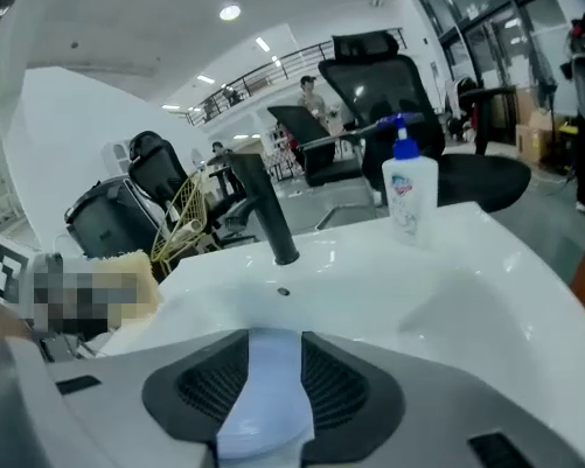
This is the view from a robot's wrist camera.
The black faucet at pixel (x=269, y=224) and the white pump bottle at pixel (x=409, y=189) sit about twenty centimetres from each other.
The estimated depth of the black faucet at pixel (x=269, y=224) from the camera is twenty-seven centimetres.
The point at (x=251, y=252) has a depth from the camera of thirty-seven centimetres.
